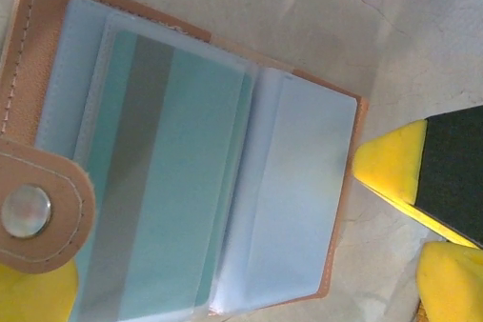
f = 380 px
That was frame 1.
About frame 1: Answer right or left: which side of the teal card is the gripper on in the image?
right
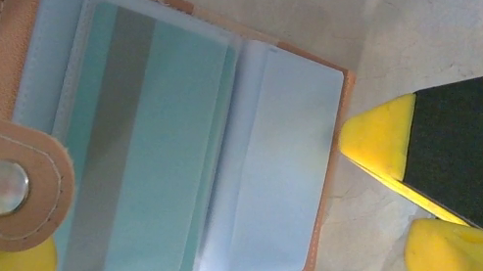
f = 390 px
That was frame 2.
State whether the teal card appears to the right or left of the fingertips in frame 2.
left
